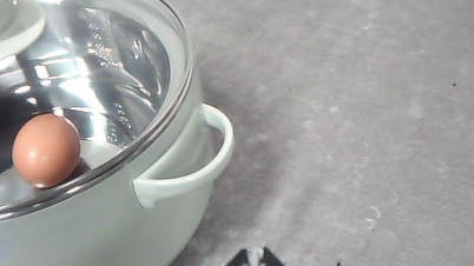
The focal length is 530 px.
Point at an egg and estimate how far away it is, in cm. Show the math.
Location: (46, 150)
Edge pixels: (20, 177), (73, 124)
Size in pixels = √((73 - 20)² + (177 - 124)²) = 75 px
Actual size ≈ 5.0 cm
Distance from the camera = focal length × actual size / size in pixels = 530 × 5.0 / 75 = 35.3 cm
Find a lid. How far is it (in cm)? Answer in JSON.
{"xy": [22, 68], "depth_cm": 42.1}
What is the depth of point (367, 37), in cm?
57.0
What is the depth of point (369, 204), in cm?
42.3
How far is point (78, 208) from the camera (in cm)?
27.8
